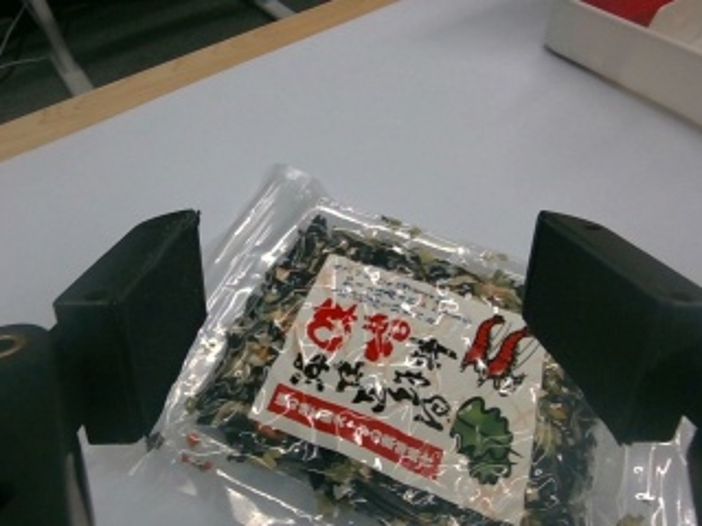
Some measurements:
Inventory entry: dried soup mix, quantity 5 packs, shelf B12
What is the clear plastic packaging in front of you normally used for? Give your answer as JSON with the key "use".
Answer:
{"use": "holding and protecting dried food"}
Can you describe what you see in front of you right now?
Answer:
A clear plastic packet of dark, dried flakes lies on a pale tabletop between my two black gripper fingers. Its label has red and black East Asian writing, a picture of a red shrimp and a green leafy shape. Behind it are the table's wooden edge and part of a white container with something red inside.
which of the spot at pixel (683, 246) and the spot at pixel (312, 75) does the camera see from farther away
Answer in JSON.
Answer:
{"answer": "spot at pixel (312, 75)"}
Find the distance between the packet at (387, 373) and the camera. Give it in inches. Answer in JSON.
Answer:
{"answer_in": 8.7}
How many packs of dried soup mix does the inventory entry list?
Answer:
The entry lists 5 packs of dried soup mix.
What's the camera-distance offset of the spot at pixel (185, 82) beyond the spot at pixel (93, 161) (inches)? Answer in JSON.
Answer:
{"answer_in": 2.6}
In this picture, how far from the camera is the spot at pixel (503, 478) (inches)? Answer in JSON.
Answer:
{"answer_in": 7.6}
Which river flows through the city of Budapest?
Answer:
The Danube
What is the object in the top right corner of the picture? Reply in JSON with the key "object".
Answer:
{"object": "white open container"}
